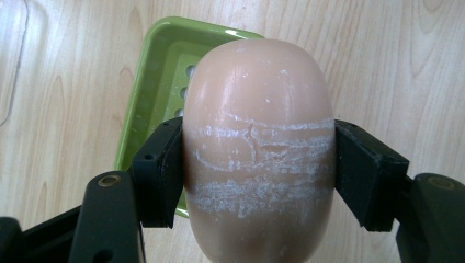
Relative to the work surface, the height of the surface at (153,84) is 2.4 cm.
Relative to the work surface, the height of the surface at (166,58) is 2.1 cm.
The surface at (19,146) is 0.0 cm above the work surface.
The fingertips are 7.3 cm off the work surface.
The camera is 18.6 cm above the work surface.
